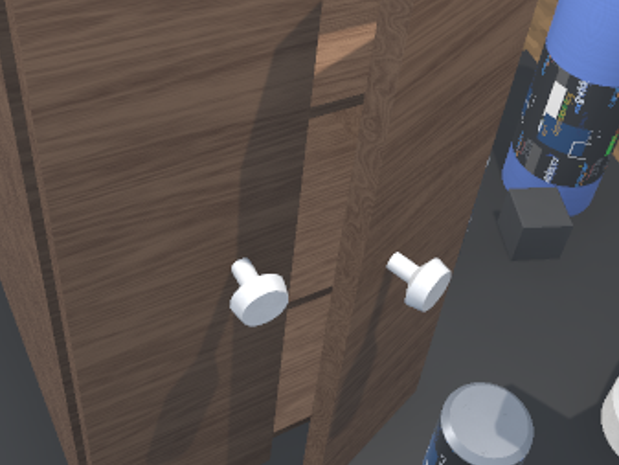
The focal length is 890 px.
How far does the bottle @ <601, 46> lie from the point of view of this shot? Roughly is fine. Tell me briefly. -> Looks like 648 millimeters.
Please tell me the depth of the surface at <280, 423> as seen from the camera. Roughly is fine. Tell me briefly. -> Depth: 631 millimeters.
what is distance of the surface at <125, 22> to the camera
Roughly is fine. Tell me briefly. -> 306 millimeters or so.
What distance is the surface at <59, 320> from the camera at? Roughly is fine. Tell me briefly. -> Maybe 429 millimeters.
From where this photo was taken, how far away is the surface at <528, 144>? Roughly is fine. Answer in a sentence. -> The depth is 755 millimeters.
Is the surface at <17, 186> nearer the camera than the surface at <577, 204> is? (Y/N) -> Y
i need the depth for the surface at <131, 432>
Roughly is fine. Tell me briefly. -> Around 503 millimeters.
